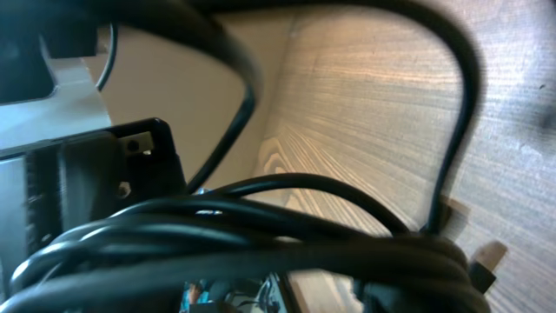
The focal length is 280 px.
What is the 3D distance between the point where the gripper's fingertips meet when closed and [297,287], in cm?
40.8

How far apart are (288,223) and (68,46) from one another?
10.8cm

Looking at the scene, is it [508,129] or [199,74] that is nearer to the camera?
[508,129]

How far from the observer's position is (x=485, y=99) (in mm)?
220

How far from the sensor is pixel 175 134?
78.5cm

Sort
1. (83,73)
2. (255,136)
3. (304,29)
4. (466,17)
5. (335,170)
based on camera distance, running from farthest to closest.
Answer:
1. (255,136)
2. (304,29)
3. (335,170)
4. (466,17)
5. (83,73)

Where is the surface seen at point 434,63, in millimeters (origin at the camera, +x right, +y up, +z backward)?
(157, 91, -275)

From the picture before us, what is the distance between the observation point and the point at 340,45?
0.476 m

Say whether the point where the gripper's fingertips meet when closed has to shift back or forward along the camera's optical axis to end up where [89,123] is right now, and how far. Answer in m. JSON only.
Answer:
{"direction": "forward", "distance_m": 0.036}

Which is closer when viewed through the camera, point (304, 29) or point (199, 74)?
point (304, 29)

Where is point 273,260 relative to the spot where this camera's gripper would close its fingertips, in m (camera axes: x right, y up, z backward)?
(0.000, 0.012, 0.032)

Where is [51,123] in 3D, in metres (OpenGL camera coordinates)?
(-0.096, 0.014, -0.120)

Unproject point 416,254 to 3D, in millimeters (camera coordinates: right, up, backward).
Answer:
(33, -23, -65)

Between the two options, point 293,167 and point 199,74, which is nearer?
point 293,167

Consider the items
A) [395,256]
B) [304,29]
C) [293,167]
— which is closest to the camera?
[395,256]

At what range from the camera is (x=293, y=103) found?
2.146 ft

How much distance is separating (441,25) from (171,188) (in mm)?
292

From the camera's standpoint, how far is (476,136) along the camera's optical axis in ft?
0.724

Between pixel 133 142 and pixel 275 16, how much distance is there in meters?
0.737

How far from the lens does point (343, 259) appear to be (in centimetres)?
6.3

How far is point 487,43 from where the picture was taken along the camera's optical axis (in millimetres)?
226

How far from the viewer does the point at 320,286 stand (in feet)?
1.300

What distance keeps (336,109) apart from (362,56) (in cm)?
8.7

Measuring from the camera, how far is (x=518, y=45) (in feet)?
0.670

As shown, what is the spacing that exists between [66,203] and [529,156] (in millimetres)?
254

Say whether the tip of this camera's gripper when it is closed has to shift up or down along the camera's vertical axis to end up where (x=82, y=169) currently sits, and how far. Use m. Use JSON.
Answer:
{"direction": "up", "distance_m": 0.030}

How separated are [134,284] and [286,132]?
0.609 metres
